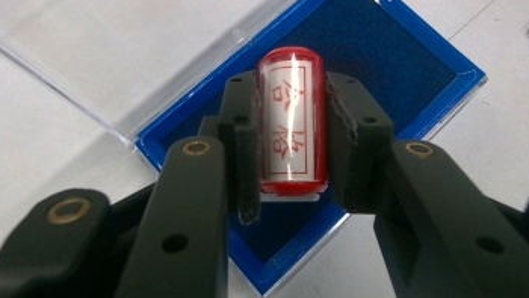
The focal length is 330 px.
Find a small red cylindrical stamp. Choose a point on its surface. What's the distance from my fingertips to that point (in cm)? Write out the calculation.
Where the fingertips would meet: at (282, 117), depth ≈ 10.8 cm
Small red cylindrical stamp: at (290, 74), depth ≈ 10.4 cm
Ahead = object depth - fingertip depth = 10.4 - 10.8 = -0.4 cm
Right of the fingertips ≈ 0.3 cm
Down from the fingertips ≈ -1.3 cm
Straight-line distance = sqrt(ahead^2 + right^2 + down^2) = sqrt((-0.4)^2 + 0.3^2 + (-1.3)^2) = 1.4 cm
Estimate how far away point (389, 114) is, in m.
0.141
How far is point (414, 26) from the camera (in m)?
0.148
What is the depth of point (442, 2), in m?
0.168
